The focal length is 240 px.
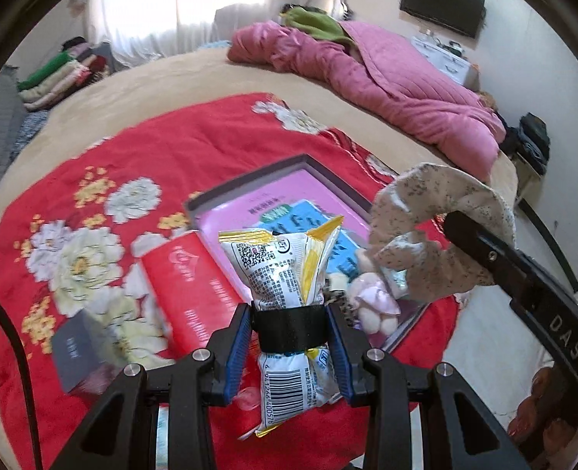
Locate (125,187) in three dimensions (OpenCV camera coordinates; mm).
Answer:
(-303, -92, 358)

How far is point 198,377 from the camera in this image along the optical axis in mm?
62

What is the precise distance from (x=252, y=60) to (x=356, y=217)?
3.145ft

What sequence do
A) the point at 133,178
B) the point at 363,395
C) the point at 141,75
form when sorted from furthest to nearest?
the point at 141,75
the point at 133,178
the point at 363,395

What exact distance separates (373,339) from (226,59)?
4.409ft

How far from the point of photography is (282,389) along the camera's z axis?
86mm

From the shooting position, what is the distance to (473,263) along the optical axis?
109 millimetres

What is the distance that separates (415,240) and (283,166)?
29.0 cm

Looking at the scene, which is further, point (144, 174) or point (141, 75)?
point (141, 75)

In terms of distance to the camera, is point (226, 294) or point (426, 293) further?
point (226, 294)

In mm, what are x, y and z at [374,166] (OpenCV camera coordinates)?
(169, -136, 435)

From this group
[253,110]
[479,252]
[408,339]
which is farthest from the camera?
[253,110]

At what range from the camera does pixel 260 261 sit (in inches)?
4.13

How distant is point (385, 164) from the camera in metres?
0.427

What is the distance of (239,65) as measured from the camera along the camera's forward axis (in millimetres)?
887

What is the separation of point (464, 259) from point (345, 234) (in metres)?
0.219

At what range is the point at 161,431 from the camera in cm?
13.2

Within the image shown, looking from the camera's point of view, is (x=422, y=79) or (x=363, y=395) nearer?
(x=363, y=395)

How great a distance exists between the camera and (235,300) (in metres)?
0.181

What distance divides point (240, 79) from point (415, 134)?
2.083 ft

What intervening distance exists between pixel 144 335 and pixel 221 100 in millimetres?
598

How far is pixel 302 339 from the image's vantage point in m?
0.094

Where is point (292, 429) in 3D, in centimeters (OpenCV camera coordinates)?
(0.3, 19.3, 17.7)
